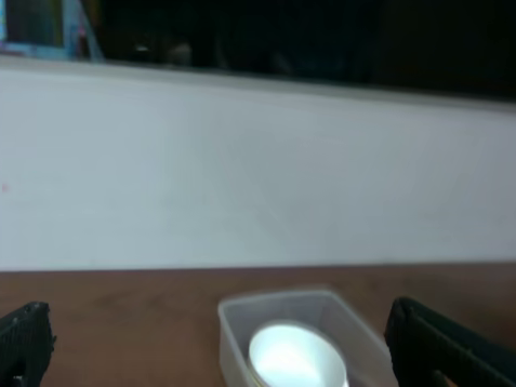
(1) Looking down from my wrist, is the white bowl seen at (293, 355) off to my left?
Solution: No.
(2) In its own camera frame, must the tool tip rise or drop to point straight at the white bowl seen at (293, 355)?
Solution: Down.
(3) how far in front of the tool tip is the white bowl seen at (293, 355), along the approach
Solution: 25.6 centimetres.
